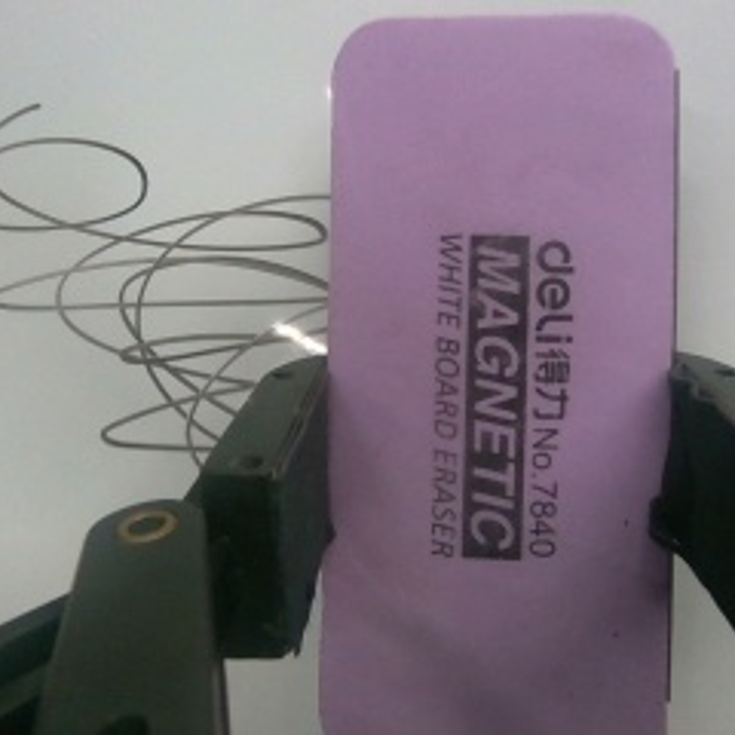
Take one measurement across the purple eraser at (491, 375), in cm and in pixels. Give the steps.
Real span: about 4.7 cm
Edges: (332, 373), (666, 378)
Span in pixels = sqrt((666 - 332)^2 + (378 - 373)^2) = 334 px
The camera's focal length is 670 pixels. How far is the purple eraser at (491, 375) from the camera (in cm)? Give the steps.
Distance = focal length * real span / span in pixels = 670 * 4.7 / 334 = 9.4 cm
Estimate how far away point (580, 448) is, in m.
0.095
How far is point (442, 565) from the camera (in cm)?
9.6
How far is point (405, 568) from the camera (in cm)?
9.5
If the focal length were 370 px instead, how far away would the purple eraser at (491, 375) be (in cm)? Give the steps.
Distance = focal length * real span / span in pixels = 370 * 4.7 / 334 = 5.2 cm
